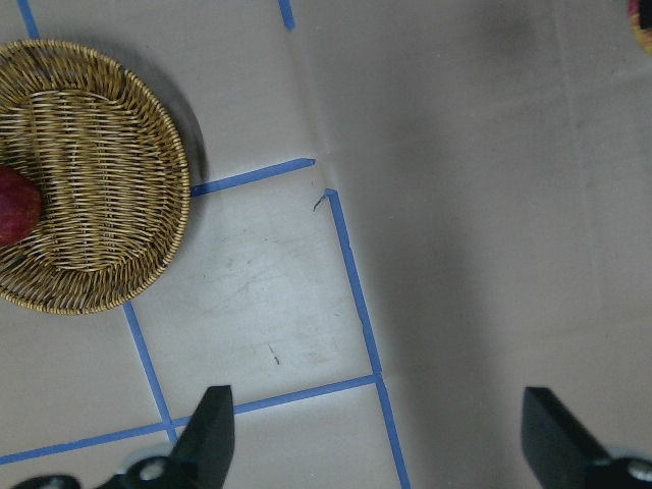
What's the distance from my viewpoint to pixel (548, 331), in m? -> ~0.490 metres
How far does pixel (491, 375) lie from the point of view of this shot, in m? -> ~0.501 metres
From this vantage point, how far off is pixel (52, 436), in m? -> ~0.530 metres
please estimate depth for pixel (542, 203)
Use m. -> ~0.463 metres
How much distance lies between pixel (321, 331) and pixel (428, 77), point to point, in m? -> ~0.271 metres
